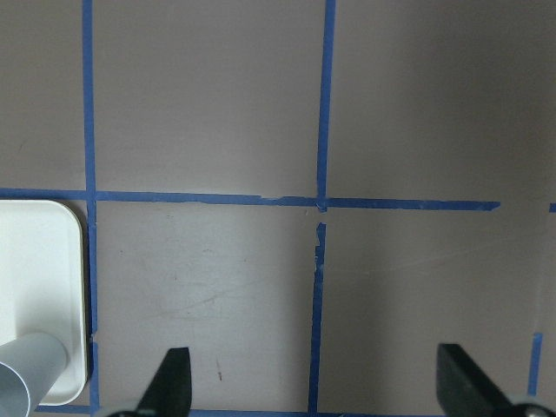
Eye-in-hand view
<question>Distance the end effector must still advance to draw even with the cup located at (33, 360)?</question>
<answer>Approx. 20.9 cm</answer>
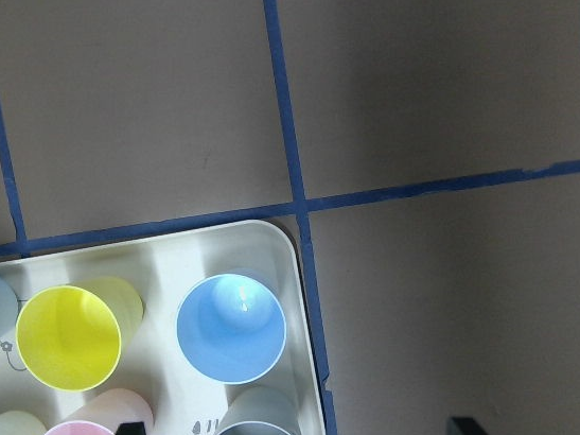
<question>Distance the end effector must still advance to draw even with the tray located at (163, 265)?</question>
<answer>Approx. 25.8 cm</answer>
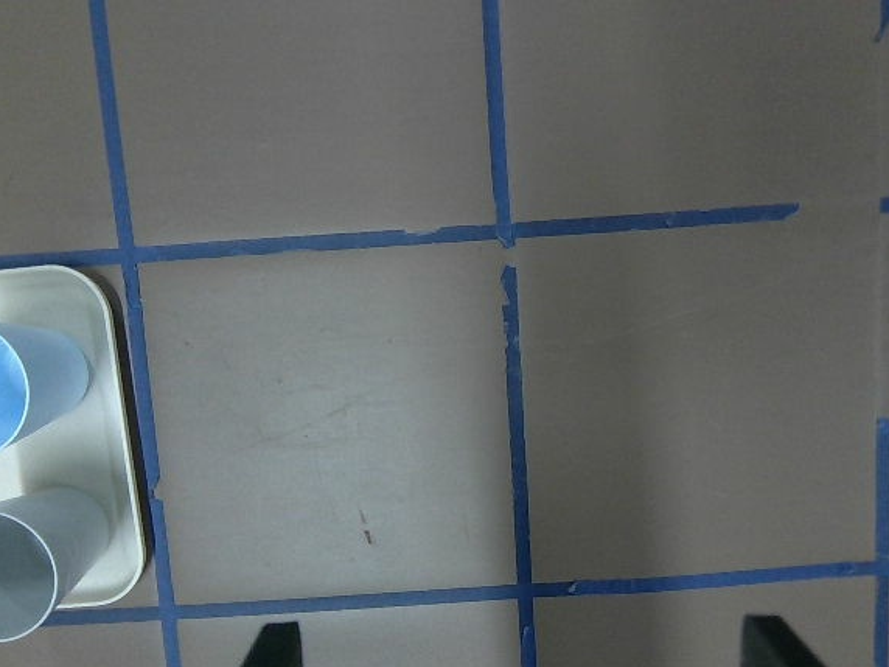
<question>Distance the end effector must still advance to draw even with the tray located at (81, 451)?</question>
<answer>Approx. 30.7 cm</answer>
